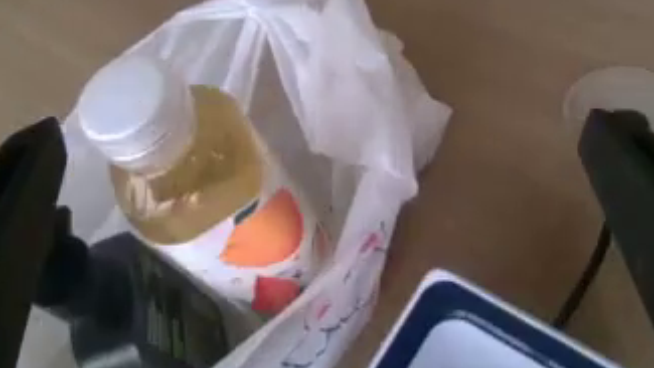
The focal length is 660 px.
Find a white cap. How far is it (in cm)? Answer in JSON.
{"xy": [135, 111], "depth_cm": 23.0}
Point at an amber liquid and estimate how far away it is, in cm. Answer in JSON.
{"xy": [180, 200], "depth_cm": 25.0}
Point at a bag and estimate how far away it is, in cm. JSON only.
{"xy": [337, 91], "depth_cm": 34.6}
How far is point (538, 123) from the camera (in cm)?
37.1
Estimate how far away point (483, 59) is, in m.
0.40
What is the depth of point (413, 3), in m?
0.44
